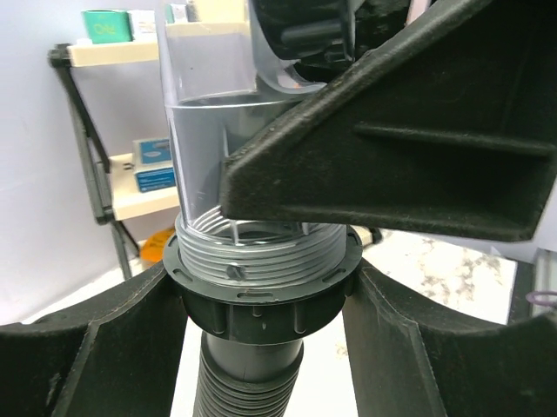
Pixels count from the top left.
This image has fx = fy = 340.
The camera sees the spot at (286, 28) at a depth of 7 centimeters.
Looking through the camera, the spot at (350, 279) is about 11 centimeters away.
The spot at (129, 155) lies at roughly 68 centimeters from the camera.
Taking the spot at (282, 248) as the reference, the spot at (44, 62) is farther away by 46 centimeters.
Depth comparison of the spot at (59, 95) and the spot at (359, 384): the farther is the spot at (59, 95).
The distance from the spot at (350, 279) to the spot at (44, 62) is 66 centimeters.
